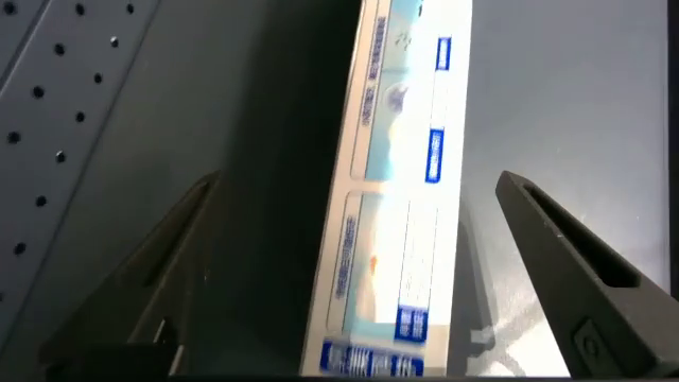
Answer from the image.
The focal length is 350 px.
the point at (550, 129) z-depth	17.8 cm
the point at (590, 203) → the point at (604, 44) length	9.2 cm
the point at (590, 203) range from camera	16.9 cm
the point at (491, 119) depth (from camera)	17.9 cm
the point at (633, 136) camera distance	17.6 cm
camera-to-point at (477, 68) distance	18.6 cm
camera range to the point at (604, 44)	18.9 cm
